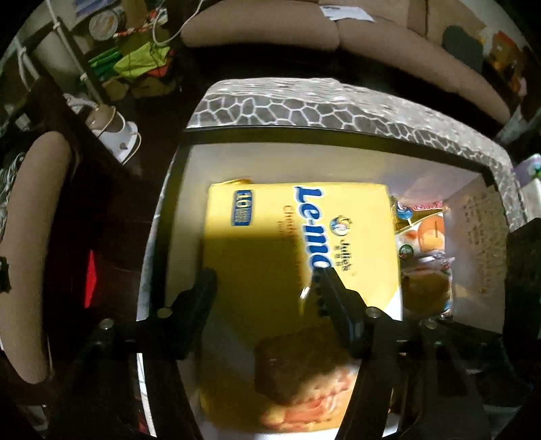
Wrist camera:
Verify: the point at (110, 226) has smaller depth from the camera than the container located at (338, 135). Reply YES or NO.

NO

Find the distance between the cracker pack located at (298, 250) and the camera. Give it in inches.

Roughly 5.6 in.

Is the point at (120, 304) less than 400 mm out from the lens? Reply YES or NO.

NO

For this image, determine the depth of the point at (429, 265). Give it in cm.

I'd estimate 16.9 cm.

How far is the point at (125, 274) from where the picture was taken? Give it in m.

Roughly 0.580 m from the viewpoint.

